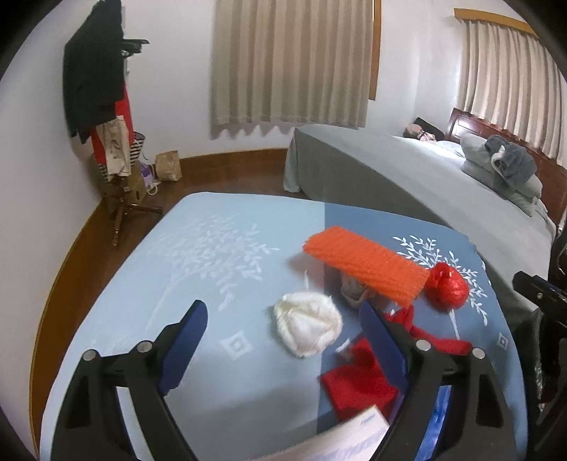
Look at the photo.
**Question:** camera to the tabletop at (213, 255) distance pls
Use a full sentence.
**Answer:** Seen from the camera, the tabletop at (213, 255) lies at a depth of 27.2 cm.

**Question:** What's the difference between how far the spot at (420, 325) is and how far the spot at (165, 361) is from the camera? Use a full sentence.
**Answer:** The depth gap between the spot at (165, 361) and the farther spot at (420, 325) is 13.6 cm.

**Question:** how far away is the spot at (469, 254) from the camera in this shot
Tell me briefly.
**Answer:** The spot at (469, 254) is at a depth of 30.0 cm.

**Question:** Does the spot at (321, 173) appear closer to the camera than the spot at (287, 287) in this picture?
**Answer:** no

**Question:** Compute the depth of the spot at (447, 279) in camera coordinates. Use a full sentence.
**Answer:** Seen from the camera, the spot at (447, 279) lies at a depth of 20.1 cm.

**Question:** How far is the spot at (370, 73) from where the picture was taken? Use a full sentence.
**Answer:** Seen from the camera, the spot at (370, 73) lies at a depth of 163.0 cm.

